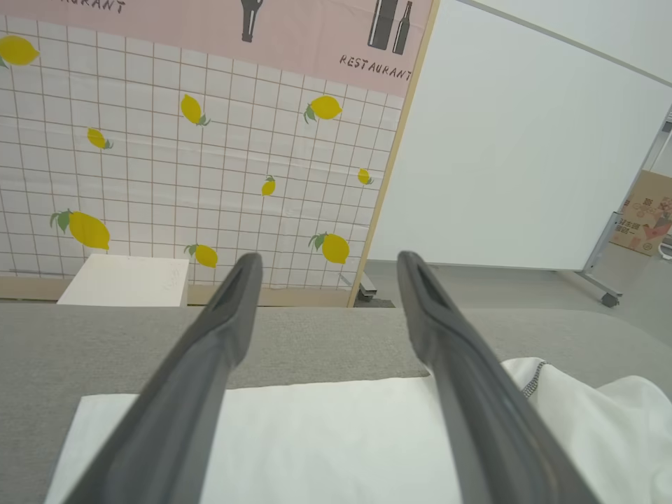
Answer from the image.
(1) Need depth of the spot at pixel (354, 169) from the camera.
Solution: 33.1 inches
(2) Need depth of the spot at pixel (124, 376) from the camera.
Solution: 10.3 inches
(3) Need depth of the spot at pixel (204, 323) from the camera.
Solution: 3.2 inches
(4) Need depth of the spot at pixel (225, 477) from the camera.
Solution: 8.5 inches
